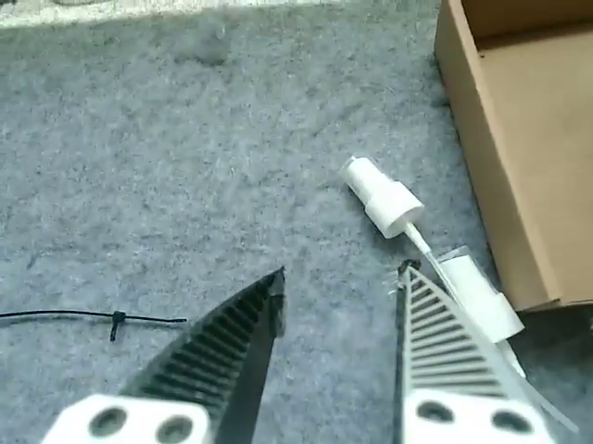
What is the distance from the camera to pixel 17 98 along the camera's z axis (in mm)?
262

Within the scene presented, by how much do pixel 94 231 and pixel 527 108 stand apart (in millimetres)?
236

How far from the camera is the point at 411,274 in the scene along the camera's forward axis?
0.421ft

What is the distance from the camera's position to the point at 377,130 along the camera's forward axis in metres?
0.225

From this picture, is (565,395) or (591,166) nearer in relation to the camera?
(565,395)

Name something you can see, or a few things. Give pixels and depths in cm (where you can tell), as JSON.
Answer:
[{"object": "box", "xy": [482, 149], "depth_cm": 18.6}, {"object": "black cable", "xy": [119, 317]}]

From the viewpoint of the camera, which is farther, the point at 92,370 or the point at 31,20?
the point at 31,20

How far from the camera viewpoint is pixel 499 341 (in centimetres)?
17.0

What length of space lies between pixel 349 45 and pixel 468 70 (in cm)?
8.1

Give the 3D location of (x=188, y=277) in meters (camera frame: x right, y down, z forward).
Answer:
(-0.054, 0.028, 0.212)

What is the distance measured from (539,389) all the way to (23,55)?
0.347m

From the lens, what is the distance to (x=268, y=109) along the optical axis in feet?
0.779

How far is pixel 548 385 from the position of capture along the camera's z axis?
178mm

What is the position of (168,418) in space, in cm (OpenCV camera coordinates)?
(-2.3, 3.5, 7.5)

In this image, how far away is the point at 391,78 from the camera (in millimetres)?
234

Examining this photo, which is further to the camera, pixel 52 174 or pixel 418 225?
pixel 52 174

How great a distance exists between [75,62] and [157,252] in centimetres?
14.3

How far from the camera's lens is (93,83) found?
0.258m
